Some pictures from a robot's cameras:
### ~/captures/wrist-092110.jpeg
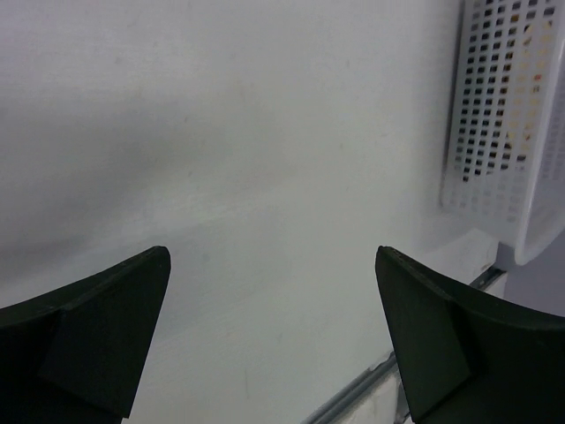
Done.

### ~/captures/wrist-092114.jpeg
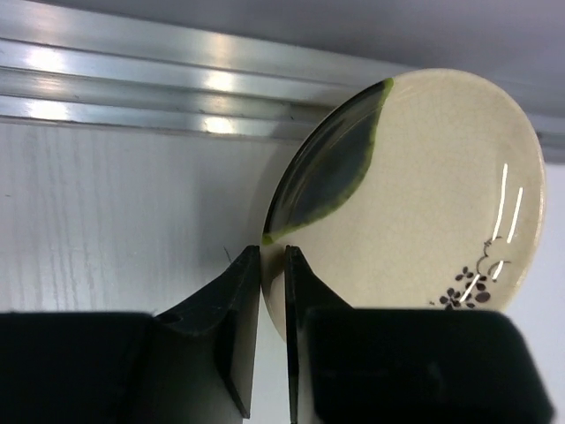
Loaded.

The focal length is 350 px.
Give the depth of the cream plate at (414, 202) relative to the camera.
Around 165 mm
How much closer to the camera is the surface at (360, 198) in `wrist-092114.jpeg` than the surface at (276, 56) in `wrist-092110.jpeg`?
69 mm
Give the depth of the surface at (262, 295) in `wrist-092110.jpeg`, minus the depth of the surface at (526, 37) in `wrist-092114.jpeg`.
121 mm
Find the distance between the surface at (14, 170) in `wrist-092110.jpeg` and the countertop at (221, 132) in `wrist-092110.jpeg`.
Around 104 mm
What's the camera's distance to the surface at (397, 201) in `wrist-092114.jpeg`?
Around 161 mm
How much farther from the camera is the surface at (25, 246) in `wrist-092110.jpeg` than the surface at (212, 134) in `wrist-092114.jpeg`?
20 mm
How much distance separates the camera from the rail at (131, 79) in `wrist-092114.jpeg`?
Around 124 mm
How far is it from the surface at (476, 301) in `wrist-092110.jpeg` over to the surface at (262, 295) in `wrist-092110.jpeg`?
Around 194 mm
